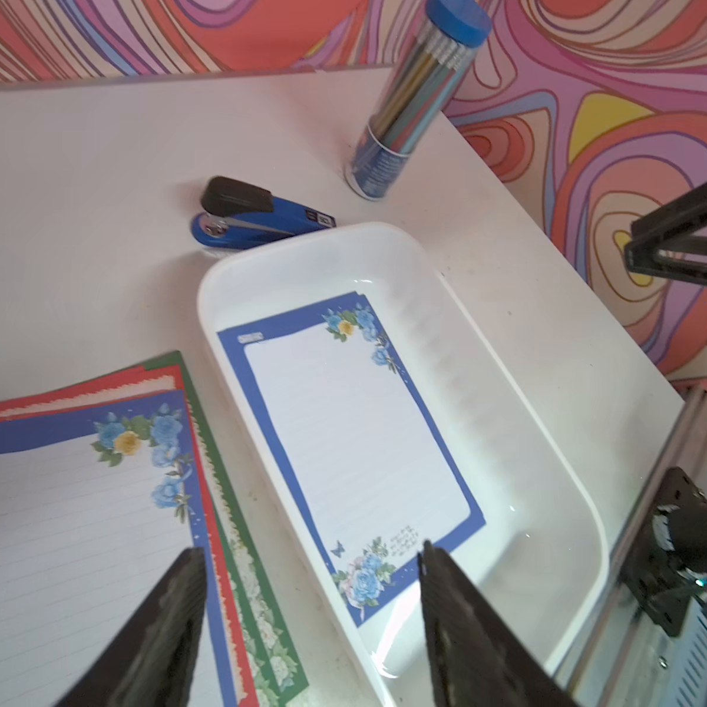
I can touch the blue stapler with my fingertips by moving 6.5 cm left, 1.9 cm up and 33.5 cm forward.
